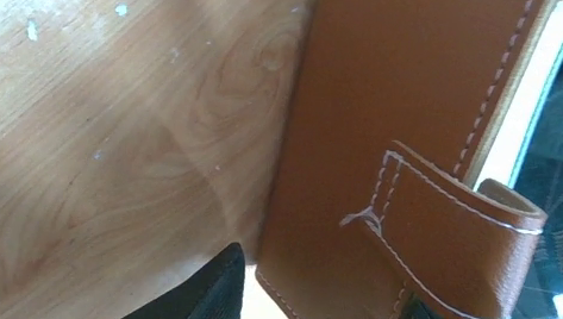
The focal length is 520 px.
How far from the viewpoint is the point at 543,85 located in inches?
4.22

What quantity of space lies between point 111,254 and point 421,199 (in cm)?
7.5

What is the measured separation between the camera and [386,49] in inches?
4.81

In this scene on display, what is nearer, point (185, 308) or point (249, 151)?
point (185, 308)

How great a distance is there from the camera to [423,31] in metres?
0.11

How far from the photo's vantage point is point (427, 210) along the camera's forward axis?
0.343 ft

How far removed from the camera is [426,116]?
111mm

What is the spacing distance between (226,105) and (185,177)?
0.02m

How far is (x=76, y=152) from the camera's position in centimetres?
11.1

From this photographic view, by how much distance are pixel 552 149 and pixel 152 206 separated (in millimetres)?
104

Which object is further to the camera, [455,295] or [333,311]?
[333,311]

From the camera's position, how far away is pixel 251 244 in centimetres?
16.5

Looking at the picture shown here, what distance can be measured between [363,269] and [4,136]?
0.267 feet

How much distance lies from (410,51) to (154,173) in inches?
2.64

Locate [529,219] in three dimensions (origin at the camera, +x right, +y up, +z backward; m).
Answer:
(0.044, -0.011, -0.088)

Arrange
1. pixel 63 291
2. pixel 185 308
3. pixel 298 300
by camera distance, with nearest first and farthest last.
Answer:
pixel 185 308 → pixel 63 291 → pixel 298 300

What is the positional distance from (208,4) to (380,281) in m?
0.07

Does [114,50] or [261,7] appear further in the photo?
[261,7]

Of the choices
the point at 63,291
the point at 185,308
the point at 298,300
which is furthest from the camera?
the point at 298,300

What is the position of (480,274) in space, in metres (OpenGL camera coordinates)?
(0.037, -0.021, -0.092)

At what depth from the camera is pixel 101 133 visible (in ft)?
0.37

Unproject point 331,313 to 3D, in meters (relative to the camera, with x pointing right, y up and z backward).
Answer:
(0.013, -0.041, -0.133)

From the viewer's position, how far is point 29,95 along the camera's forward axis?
0.328 ft
